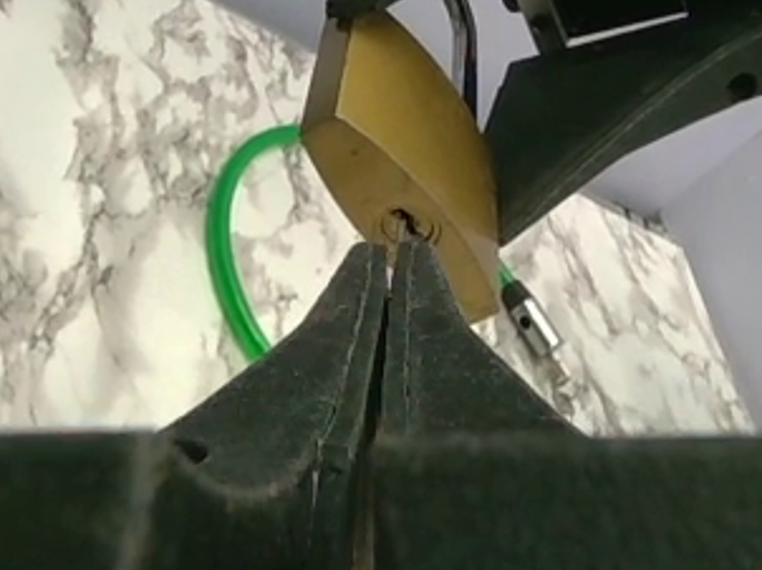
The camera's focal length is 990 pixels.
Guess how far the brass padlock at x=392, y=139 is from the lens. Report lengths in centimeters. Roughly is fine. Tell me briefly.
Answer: The brass padlock at x=392, y=139 has a depth from the camera of 18 cm.
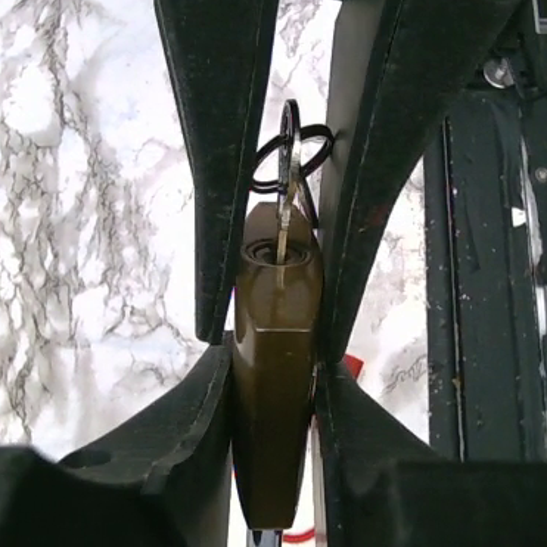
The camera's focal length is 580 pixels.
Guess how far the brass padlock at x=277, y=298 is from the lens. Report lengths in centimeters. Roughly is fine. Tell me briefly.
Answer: The brass padlock at x=277, y=298 has a depth from the camera of 10 cm.
